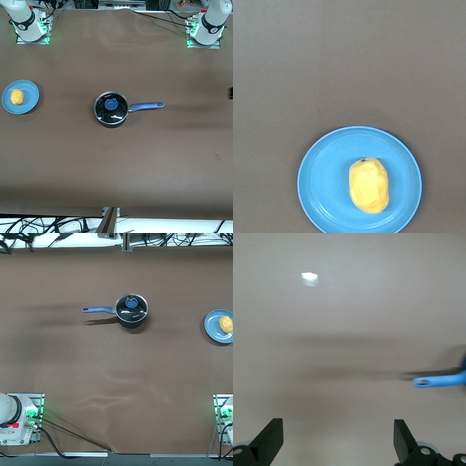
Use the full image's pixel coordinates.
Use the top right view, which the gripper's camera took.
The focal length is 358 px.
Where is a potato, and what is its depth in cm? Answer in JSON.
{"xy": [368, 185], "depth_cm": 54.3}
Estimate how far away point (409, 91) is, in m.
0.56
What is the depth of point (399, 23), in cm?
54.1
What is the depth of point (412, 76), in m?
0.56
